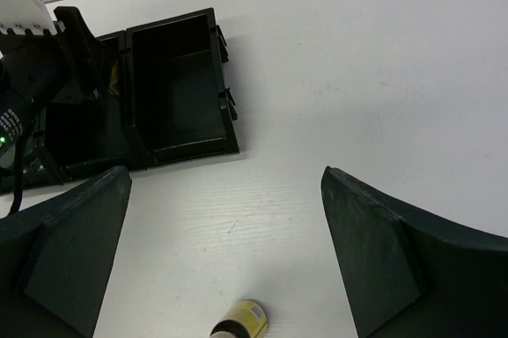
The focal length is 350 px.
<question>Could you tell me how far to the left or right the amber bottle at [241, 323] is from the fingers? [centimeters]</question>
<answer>1.6 cm to the right</answer>
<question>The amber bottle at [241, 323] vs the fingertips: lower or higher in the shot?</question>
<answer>lower</answer>
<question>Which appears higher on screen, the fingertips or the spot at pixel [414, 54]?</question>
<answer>the spot at pixel [414, 54]</answer>
